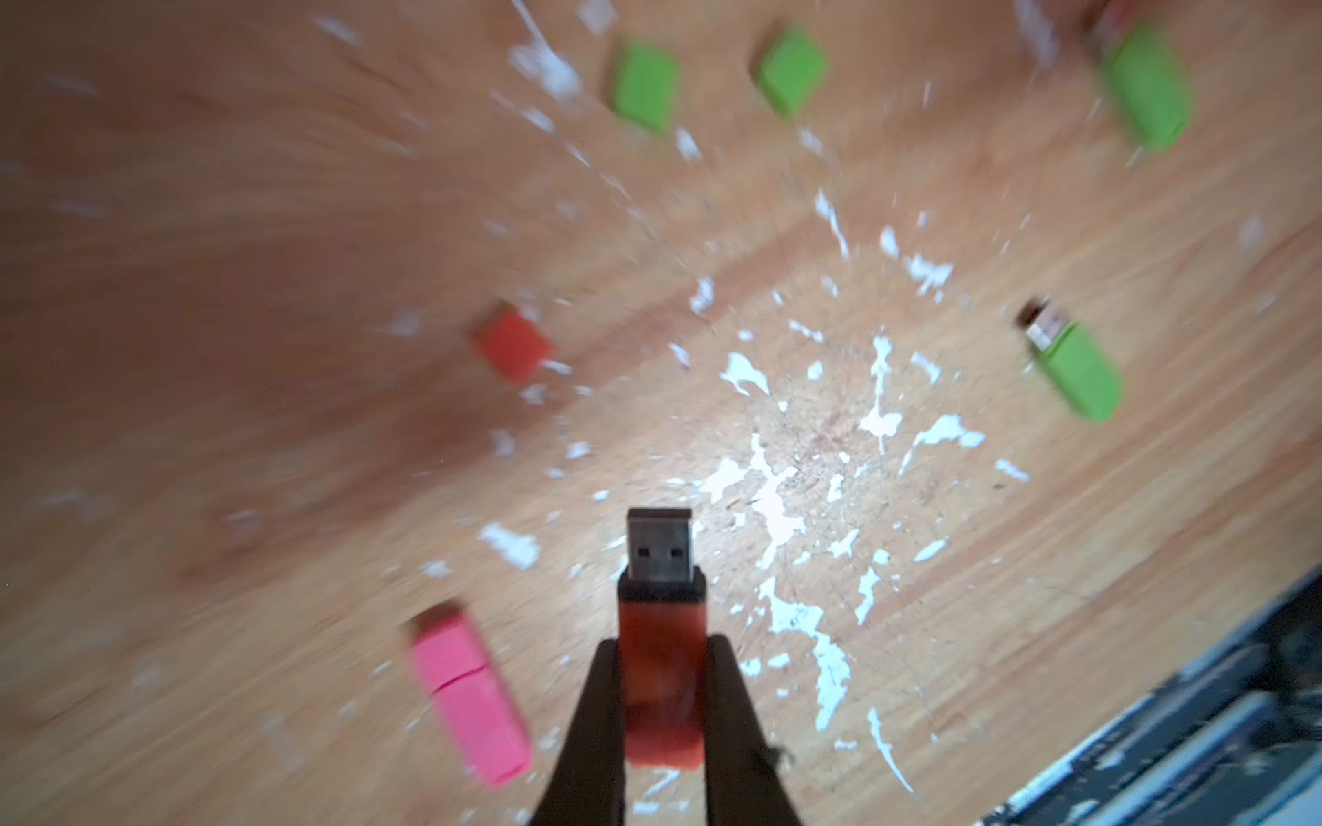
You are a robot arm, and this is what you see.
If the camera were focused on the pink usb drive at column 456, row 672, would switching to the orange usb drive at column 663, row 583 mean focusing nearer? Answer in JSON.
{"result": "yes"}
To make space for a caption beside the pink usb drive at column 456, row 672, away from the orange usb drive at column 663, row 583, should the image be padded on the left or right edge? Answer in JSON.
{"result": "left"}
Is the pink usb drive at column 456, row 672's pixel column index in the image higher than the orange usb drive at column 663, row 583's? Answer in JSON.
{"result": "no"}
